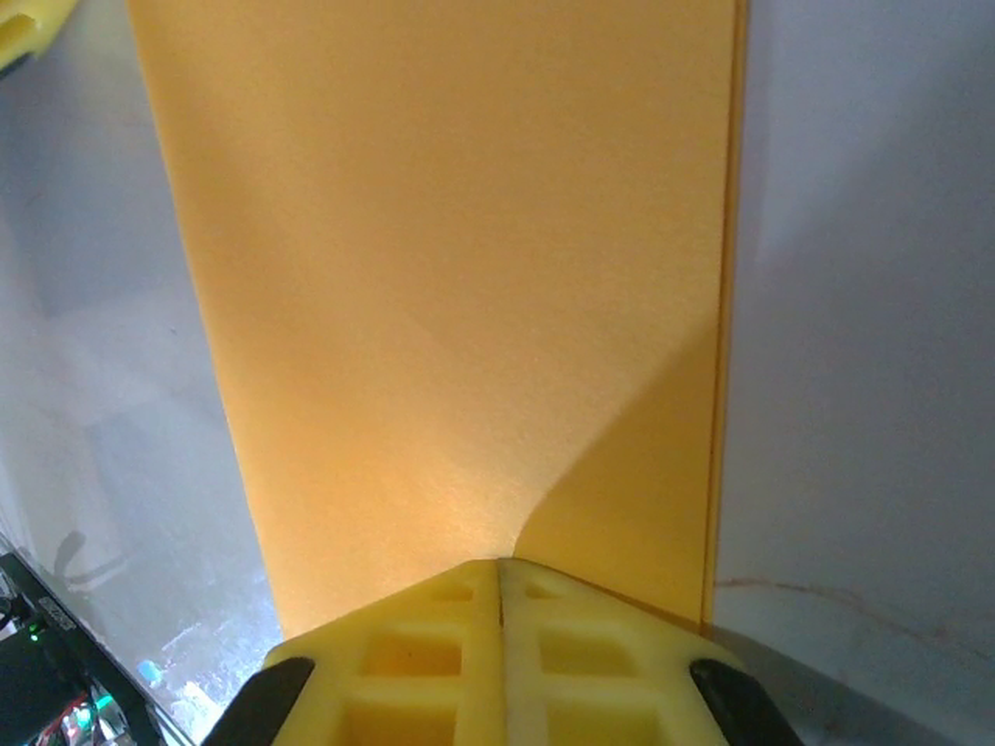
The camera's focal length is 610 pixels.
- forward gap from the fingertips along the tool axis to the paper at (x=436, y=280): 7 mm
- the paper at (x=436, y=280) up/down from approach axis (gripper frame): up 48 mm
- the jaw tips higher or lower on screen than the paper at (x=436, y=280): lower
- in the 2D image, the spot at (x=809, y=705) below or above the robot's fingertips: below
